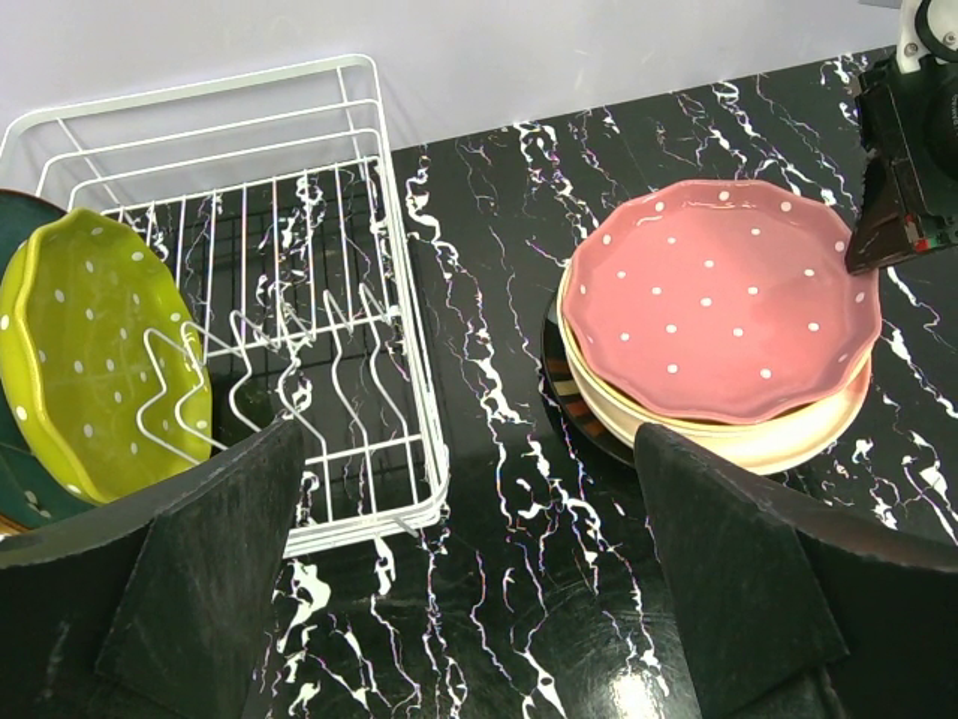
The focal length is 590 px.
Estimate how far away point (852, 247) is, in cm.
36.3
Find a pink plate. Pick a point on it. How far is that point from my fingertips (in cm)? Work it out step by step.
Where the fingertips would meet: pixel (473, 440), depth ≈ 14.9 cm
Pink plate: pixel (713, 303), depth ≈ 39.4 cm
Ahead = object depth − fingertip depth = 39.4 − 14.9 = 24.5 cm
Right of the fingertips ≈ 15.9 cm
Down from the fingertips ≈ -6.1 cm
Distance = √(ahead² + right² + down²) = √(24.5² + 15.9² + (-6.1)²) = 29.8 cm
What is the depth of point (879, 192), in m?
0.328
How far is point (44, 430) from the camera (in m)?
0.280
